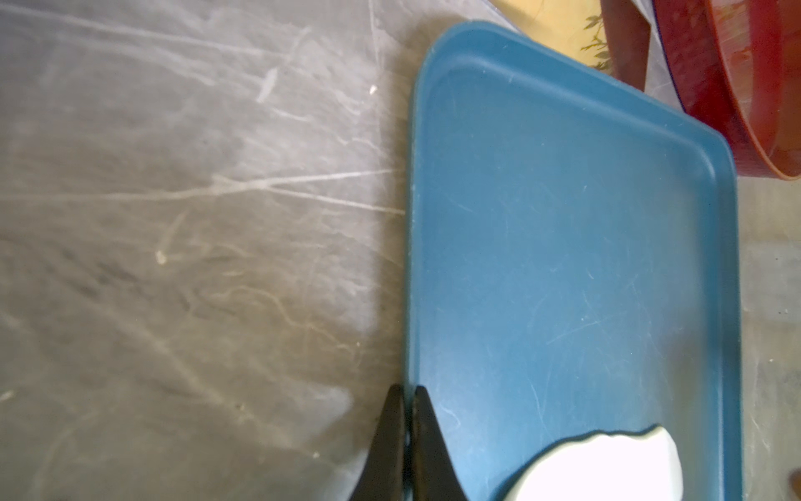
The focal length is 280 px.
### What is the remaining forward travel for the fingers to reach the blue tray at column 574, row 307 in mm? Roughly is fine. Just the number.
44

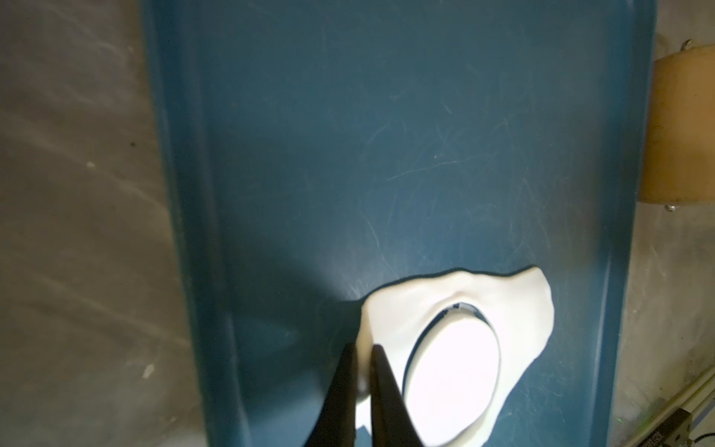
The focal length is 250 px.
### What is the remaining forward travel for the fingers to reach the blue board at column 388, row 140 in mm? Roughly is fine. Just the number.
41

